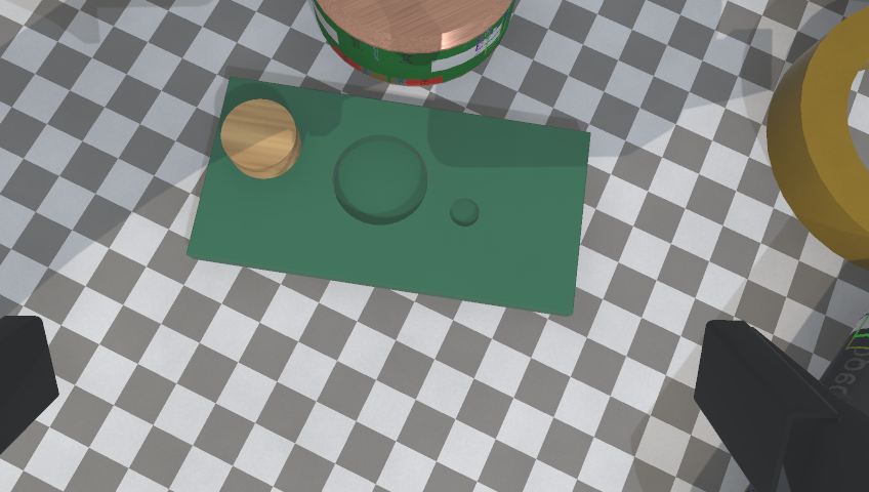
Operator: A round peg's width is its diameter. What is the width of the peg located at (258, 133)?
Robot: Approx. 28 mm
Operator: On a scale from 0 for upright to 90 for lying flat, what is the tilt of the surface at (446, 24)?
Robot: Approx. 90 deg
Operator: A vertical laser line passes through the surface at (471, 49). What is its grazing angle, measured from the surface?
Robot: Approx. 0 deg
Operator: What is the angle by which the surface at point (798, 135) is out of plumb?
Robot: Approx. 1 deg
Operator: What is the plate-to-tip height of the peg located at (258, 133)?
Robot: Approx. 11 mm
